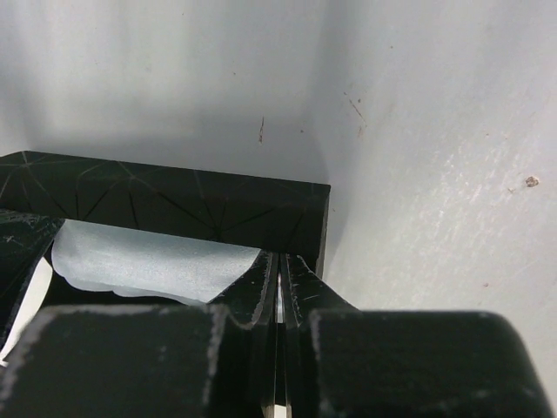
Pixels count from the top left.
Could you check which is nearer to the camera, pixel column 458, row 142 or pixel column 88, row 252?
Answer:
Pixel column 458, row 142
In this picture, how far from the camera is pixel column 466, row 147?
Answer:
5.0 in
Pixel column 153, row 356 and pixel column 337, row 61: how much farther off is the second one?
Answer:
3.7 in
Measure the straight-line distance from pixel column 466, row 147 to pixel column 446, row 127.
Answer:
0.4 in
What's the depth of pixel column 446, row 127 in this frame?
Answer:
4.9 in
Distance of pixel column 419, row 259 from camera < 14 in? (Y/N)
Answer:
Y
